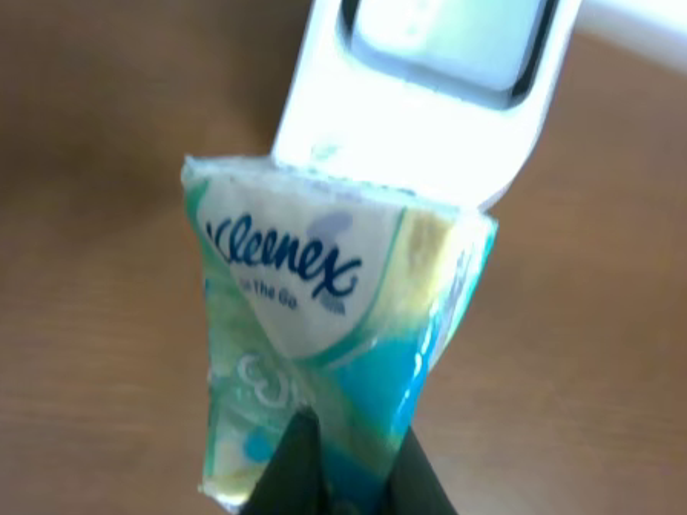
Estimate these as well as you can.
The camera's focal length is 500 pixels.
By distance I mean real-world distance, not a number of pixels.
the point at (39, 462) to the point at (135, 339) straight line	5.3 centimeters
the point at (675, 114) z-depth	28.4 centimeters
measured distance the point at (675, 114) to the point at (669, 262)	8.9 centimeters
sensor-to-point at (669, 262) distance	26.7 centimeters
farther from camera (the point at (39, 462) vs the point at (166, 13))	the point at (166, 13)
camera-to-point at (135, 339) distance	19.2 centimeters
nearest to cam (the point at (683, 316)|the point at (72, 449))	the point at (72, 449)
